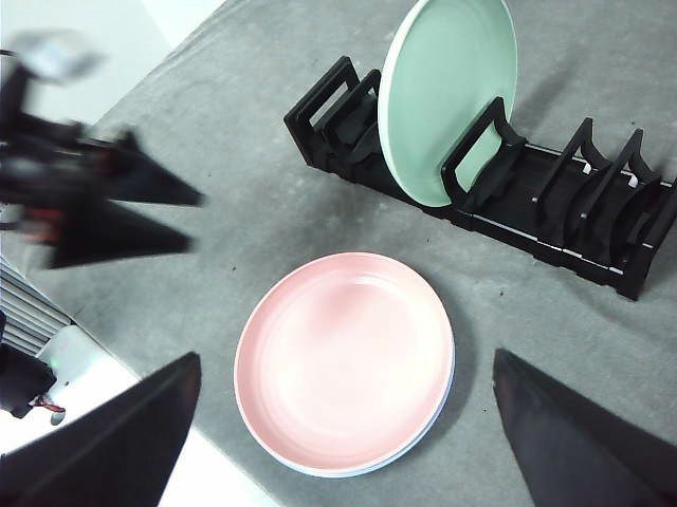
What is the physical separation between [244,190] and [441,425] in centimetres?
39.0

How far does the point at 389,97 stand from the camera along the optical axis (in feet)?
1.266

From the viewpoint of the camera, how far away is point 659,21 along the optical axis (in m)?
0.564

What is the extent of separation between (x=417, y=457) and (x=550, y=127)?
375 millimetres

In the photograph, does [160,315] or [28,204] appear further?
[160,315]

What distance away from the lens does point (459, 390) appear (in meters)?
0.403

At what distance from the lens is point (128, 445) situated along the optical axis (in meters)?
0.089

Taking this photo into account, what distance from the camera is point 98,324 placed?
0.578 metres

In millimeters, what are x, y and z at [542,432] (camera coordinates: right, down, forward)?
(39, 36, 96)

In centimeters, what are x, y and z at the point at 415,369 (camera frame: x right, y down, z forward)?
(5.9, 10.2, 41.4)

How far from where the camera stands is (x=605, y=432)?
0.266ft

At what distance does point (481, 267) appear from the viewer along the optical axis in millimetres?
460

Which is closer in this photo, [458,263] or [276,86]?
[458,263]

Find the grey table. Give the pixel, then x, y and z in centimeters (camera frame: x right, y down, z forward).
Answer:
(266, 160), at (-11.0, -12.6, 65.2)

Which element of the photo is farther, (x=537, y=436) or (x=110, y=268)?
(x=110, y=268)

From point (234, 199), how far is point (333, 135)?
16.6 centimetres

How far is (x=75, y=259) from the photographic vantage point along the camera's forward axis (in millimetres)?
301

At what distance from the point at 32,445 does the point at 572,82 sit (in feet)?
2.010
